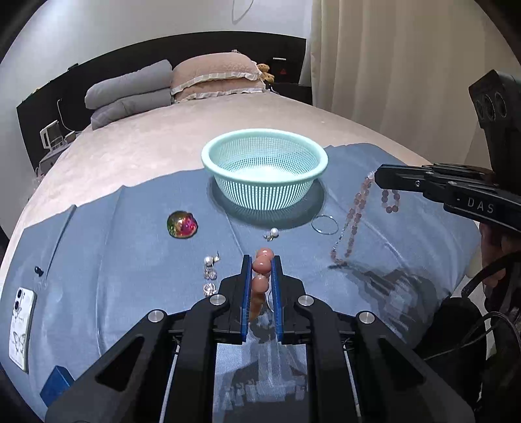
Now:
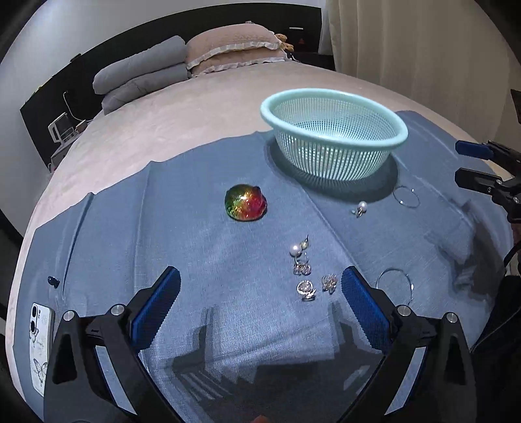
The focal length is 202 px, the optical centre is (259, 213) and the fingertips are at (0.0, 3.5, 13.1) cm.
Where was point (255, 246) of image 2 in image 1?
[182, 257]
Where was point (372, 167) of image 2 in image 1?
[290, 199]
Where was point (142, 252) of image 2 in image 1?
[106, 256]
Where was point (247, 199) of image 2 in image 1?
[182, 222]
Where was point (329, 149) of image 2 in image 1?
[245, 187]
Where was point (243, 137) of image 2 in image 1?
[195, 170]
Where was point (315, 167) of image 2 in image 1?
[240, 199]
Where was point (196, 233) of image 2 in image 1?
[145, 244]
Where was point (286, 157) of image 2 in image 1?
[221, 190]
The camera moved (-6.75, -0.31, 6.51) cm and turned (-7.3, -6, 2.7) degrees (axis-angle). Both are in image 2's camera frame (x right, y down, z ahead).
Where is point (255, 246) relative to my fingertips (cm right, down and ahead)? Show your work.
In image 1: (182, 257)
Lens distortion: too large to triangulate
Estimated depth ≈ 19.0 cm
Right of the camera = (x - centre x) · depth / focal length = (255 - 259) · 19.0 / 202 = -0.4 cm
Down from the camera = (y - centre y) · depth / focal length = (246 - 213) · 19.0 / 202 = 3.1 cm
From the fingertips = (right, down, depth) - fingertips = (-0.4, 3.1, 19.0) - (0.0, 3.5, 13.1) = (-0.4, -0.4, 5.9) cm
Between the fingers? no
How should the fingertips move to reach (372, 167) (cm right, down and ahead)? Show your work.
In image 1: (290, 199)
Lens distortion: too large to triangulate
Estimated depth ≈ 20.8 cm
Right of the camera ≈ 13.3 cm
Down from the camera ≈ -5.4 cm
From the fingertips = (right, down, depth) - fingertips = (13.3, -5.4, 20.8) - (0.0, 3.5, 13.1) = (13.3, -8.9, 7.7) cm
Between the fingers? no
